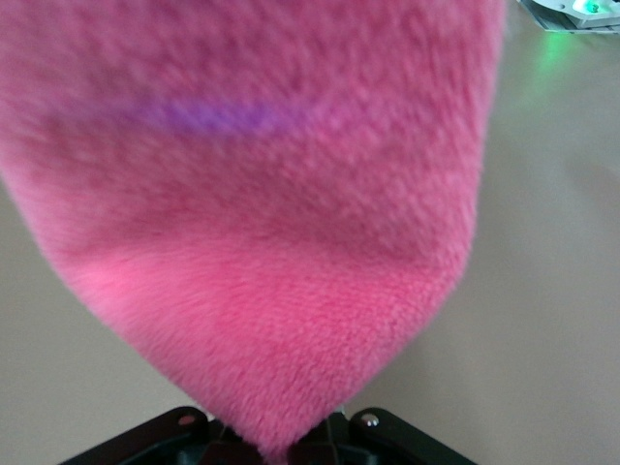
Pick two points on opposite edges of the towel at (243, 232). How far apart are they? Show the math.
Real span: about 13.8 cm
Edge pixels: (33, 232), (472, 232)
Apparent span = 472 - 33 = 439 px
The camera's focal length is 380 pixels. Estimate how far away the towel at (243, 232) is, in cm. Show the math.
Depth = focal length * real span / apparent span = 380 * 13.8 / 439 = 11.9 cm
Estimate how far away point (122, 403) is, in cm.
26.0
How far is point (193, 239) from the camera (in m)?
0.119
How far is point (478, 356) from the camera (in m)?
0.287
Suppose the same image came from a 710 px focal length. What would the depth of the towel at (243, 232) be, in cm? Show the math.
Depth = focal length * real span / apparent span = 710 * 13.8 / 439 = 22.3 cm
